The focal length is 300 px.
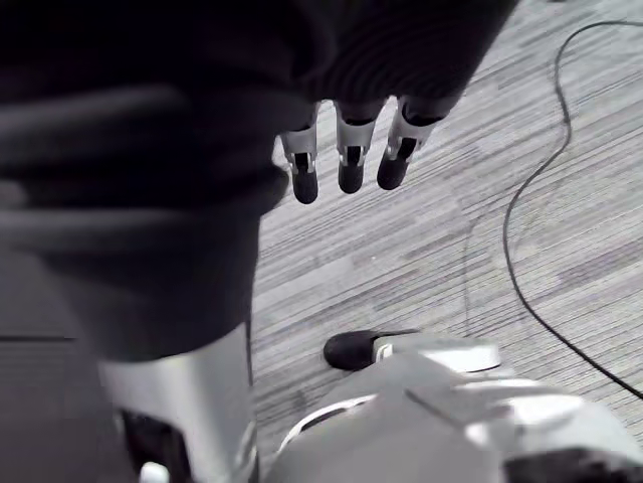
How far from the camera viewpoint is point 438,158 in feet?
2.150

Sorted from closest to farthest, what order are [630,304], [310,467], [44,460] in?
1. [310,467]
2. [44,460]
3. [630,304]

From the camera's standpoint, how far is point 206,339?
0.065 metres

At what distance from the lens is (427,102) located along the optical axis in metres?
0.078

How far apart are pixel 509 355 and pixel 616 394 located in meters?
0.158

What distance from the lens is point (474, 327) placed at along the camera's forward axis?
55.1 cm

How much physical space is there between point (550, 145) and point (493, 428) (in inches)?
27.33

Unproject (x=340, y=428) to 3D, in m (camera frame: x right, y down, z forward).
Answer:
(0.010, 0.068, 0.117)

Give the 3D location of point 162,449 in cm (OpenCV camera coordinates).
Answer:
(-3.6, 4.7, 7.2)

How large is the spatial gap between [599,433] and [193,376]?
21.5cm

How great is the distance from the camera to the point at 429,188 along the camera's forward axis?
643 mm

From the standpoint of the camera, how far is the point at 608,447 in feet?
0.306

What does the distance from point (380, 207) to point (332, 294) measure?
21.6 cm

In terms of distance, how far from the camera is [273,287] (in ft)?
2.246

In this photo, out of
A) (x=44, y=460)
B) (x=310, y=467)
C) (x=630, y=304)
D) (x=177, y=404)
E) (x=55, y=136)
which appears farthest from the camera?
(x=630, y=304)

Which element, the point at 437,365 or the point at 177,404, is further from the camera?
the point at 437,365

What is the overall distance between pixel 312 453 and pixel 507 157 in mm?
693

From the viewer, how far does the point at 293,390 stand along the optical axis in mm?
611

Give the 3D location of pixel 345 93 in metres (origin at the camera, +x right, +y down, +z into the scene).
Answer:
(0.007, -0.033, 0.064)

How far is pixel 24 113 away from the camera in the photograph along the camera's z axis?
0.042 m

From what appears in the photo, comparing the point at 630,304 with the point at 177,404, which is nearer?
the point at 177,404

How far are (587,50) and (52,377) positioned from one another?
1.049 m

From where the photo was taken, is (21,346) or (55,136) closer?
(55,136)
